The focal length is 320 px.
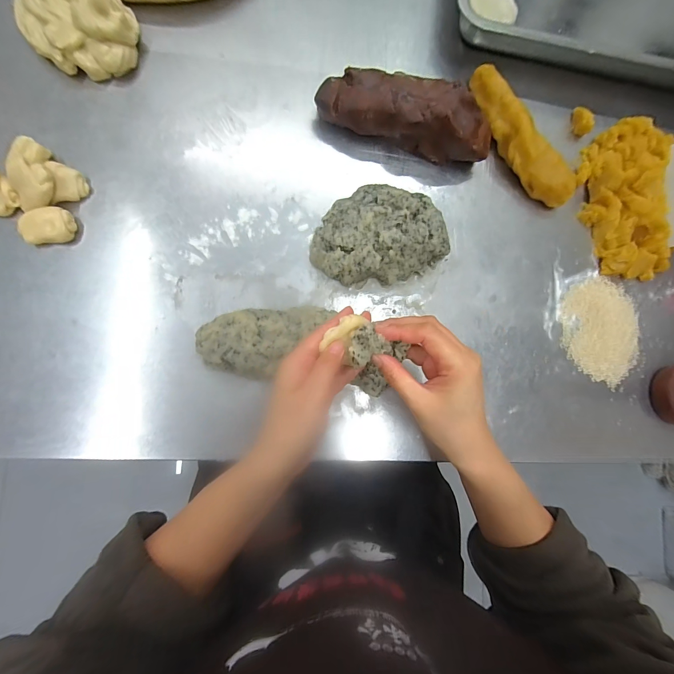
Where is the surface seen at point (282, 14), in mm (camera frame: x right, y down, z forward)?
(-65, -382, 376)

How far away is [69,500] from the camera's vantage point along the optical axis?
3.506 feet

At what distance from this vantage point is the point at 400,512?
385mm

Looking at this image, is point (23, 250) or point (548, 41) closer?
point (23, 250)

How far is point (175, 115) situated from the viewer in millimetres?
349

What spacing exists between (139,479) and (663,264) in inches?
57.72

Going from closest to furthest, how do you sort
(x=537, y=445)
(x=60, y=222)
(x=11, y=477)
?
(x=60, y=222), (x=537, y=445), (x=11, y=477)

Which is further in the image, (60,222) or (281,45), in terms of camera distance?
(281,45)

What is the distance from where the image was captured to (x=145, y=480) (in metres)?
1.14

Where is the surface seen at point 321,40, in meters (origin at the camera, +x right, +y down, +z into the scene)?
(-0.019, -0.352, 0.376)

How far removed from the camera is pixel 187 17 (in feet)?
1.22

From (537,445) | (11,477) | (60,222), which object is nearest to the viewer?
(60,222)

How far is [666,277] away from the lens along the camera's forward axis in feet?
1.32

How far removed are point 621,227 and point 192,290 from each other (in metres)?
0.50

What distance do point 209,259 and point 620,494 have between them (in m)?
1.74

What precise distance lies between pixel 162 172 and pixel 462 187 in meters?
0.34

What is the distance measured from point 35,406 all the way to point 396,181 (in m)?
0.45

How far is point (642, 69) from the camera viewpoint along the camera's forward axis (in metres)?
0.38

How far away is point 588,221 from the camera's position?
1.290 ft

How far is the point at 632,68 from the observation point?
38.1cm

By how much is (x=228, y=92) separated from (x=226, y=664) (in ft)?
1.63

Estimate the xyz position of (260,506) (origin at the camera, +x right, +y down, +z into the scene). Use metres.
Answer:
(-0.057, 0.127, 0.237)
